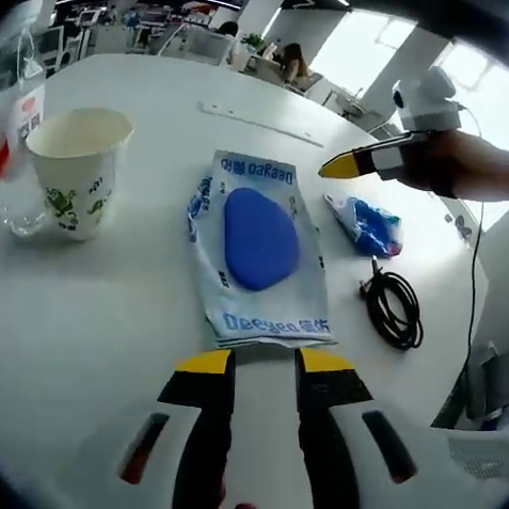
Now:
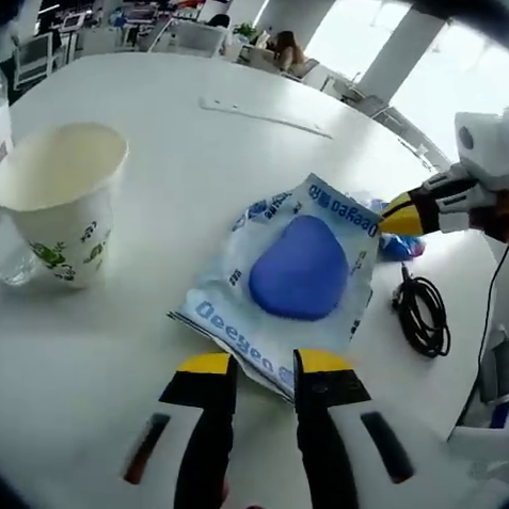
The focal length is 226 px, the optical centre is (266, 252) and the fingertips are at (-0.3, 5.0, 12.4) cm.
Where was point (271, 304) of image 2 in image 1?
[241, 273]
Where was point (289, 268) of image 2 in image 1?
[250, 237]
